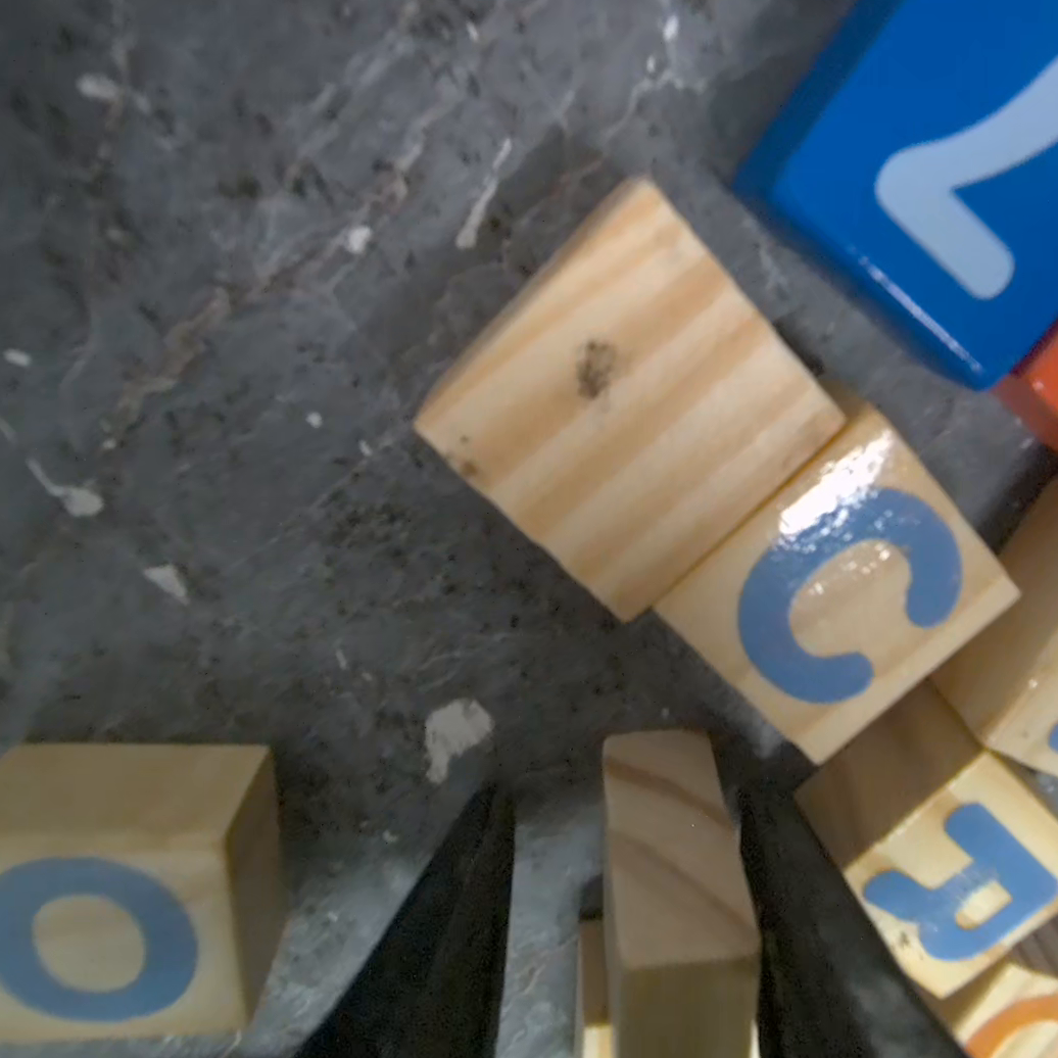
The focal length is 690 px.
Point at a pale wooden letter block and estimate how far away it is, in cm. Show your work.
Position in the image: (850, 585)
Endpoints: (740, 693), (941, 489)
Span in the image = sqrt((941 - 740)^2 + (693 - 489)^2) = 286 px
Physical span ≈ 3.0 cm
Depth = focal length * physical span / span in the image = 690 * 3.0 / 286 = 7.2 cm
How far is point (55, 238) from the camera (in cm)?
6.9
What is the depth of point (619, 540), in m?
0.07
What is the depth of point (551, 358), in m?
0.06
